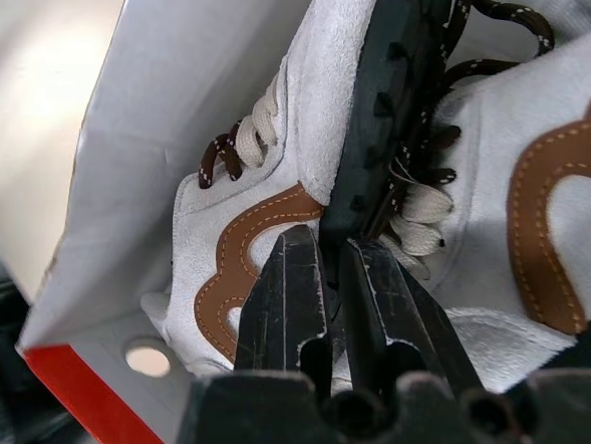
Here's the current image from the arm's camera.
<question>Which object has the greater depth, the spot at pixel (134, 409) or the spot at pixel (452, 1)?</question>
<answer>Looks like the spot at pixel (134, 409).</answer>
<question>Determine the additional camera distance of the spot at pixel (21, 251) over the spot at pixel (371, 224).</question>
<answer>It's 14.6 cm deeper.</answer>
<question>Estimate how far the spot at pixel (0, 436) lies from the spot at pixel (29, 34) in the physical scene.</question>
<answer>Approximately 25.2 cm.</answer>
